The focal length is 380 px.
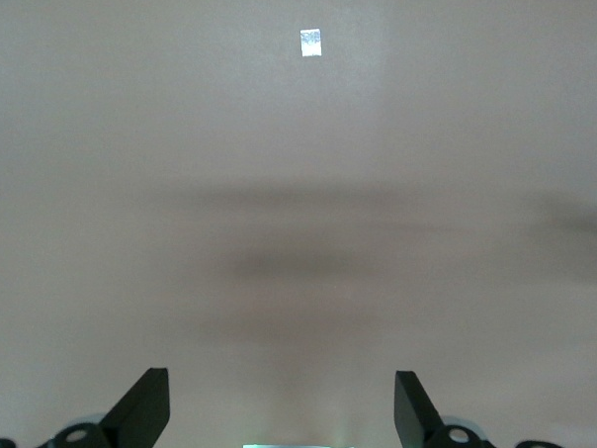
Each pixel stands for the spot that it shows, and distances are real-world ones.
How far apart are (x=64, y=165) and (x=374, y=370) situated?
21.17 inches

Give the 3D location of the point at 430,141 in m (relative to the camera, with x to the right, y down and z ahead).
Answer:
(0.172, -0.106, 0.496)

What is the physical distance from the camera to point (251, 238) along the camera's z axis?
0.539 meters

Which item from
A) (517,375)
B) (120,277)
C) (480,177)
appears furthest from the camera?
(517,375)

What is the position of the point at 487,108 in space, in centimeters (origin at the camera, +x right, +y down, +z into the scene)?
(24.0, -14.7, 48.1)

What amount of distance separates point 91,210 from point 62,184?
0.159ft

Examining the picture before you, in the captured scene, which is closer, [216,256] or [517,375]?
[216,256]

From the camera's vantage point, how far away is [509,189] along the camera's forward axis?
51.3 cm

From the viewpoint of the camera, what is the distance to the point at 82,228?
0.539 meters

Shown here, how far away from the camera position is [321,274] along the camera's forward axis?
554 mm

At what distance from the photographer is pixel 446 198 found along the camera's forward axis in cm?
51.8

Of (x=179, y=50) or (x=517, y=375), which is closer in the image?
(x=179, y=50)

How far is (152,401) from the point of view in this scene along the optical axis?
134 mm

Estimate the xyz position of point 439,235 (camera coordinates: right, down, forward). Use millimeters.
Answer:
(198, 17, 534)

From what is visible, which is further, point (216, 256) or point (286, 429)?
point (286, 429)

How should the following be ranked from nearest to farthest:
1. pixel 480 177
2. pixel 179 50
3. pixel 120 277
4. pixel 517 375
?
1. pixel 179 50
2. pixel 480 177
3. pixel 120 277
4. pixel 517 375

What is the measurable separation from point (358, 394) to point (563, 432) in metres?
0.366

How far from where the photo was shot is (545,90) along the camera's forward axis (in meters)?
0.474

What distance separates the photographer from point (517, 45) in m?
0.459

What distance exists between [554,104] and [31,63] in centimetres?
65.3

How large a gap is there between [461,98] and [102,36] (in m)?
0.444

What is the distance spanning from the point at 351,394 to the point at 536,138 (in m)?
0.465

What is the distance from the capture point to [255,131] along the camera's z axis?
496 mm
